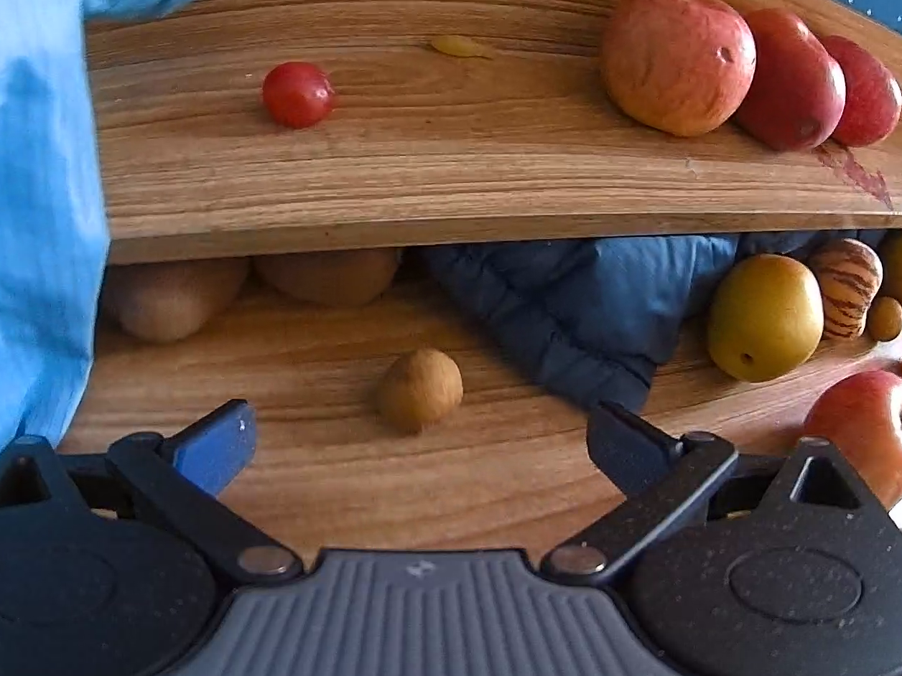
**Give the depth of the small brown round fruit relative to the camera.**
The camera is separated from the small brown round fruit by 0.173 meters.

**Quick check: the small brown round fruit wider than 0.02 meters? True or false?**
True.

